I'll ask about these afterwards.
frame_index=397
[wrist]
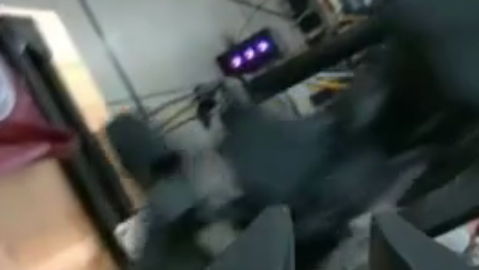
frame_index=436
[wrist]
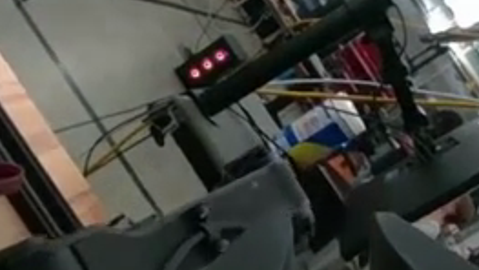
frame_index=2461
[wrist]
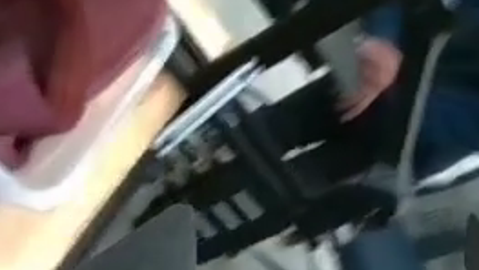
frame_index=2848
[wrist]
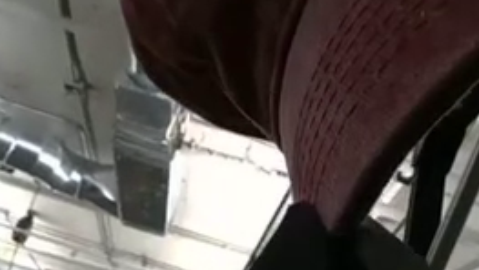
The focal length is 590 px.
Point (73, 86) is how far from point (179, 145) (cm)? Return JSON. {"result_cm": 84.3}
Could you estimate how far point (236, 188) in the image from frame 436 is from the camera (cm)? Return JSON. {"result_cm": 39.6}
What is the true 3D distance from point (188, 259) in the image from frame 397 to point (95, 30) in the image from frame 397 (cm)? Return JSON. {"result_cm": 288.2}
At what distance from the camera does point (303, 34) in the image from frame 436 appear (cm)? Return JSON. {"result_cm": 104.8}
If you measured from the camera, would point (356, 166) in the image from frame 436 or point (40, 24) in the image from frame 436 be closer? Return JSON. {"result": "point (356, 166) in the image from frame 436"}
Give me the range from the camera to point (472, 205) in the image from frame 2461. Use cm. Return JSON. {"result_cm": 192.7}
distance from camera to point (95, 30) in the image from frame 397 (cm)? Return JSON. {"result_cm": 299.1}
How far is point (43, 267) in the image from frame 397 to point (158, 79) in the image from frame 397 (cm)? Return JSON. {"result_cm": 278.2}
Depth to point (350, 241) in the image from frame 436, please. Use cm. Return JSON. {"result_cm": 101.2}
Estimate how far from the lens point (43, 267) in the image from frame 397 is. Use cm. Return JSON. {"result_cm": 61.9}
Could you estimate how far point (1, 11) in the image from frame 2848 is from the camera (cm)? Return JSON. {"result_cm": 316.2}
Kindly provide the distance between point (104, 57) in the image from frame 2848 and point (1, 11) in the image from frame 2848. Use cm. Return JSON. {"result_cm": 56.5}
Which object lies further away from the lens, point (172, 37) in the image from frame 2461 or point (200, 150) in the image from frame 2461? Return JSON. {"result": "point (200, 150) in the image from frame 2461"}
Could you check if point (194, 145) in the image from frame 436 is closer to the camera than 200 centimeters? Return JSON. {"result": true}
